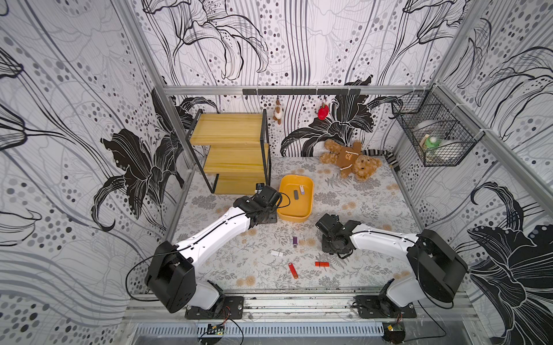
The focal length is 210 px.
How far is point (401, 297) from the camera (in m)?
0.601
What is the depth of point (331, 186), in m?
1.103
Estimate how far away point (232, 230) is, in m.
0.518
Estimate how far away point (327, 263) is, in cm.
85.4
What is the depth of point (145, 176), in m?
0.849
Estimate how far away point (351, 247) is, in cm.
63.1
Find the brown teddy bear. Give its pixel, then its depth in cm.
(350, 159), 111.7 cm
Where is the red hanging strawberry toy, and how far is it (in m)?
(323, 112), 0.961 m
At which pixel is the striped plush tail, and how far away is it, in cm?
(391, 158), 123.5 cm
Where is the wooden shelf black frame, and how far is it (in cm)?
(239, 147), 106.1 cm
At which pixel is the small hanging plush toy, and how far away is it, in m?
(278, 112), 0.947 m
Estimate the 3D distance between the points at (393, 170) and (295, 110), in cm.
65.6
